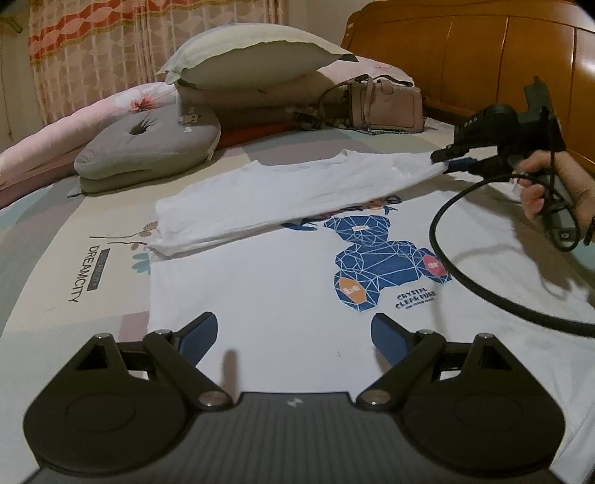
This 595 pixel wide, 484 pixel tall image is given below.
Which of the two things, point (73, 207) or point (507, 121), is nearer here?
point (507, 121)

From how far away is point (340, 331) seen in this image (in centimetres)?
17.9

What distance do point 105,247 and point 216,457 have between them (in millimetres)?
336

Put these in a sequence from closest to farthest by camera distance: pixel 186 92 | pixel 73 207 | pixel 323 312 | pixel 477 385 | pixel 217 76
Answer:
pixel 477 385 < pixel 323 312 < pixel 73 207 < pixel 217 76 < pixel 186 92

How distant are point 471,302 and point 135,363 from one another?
0.223 metres

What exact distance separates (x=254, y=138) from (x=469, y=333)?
2.030ft

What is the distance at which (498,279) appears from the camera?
201mm

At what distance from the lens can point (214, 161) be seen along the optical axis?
0.506m

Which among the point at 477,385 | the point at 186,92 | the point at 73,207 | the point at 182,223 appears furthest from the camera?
the point at 186,92

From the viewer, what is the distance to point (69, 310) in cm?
20.2

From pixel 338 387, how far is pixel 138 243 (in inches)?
10.83

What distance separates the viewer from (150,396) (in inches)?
2.33

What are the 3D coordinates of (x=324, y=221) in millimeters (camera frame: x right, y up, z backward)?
(31, 32, -293)

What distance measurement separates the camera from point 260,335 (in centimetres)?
18.1

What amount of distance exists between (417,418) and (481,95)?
1.009m

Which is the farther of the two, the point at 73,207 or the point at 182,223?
the point at 73,207

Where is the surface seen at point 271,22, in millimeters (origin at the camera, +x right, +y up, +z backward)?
(-200, 1958, -1782)

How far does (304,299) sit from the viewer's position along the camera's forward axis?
20.6cm

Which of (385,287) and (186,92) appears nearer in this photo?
(385,287)

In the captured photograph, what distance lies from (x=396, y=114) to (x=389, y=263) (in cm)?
59.8

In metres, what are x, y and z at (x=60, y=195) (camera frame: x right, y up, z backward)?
(-0.572, 0.136, -0.487)

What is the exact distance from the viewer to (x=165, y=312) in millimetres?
200

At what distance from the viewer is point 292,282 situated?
221 mm
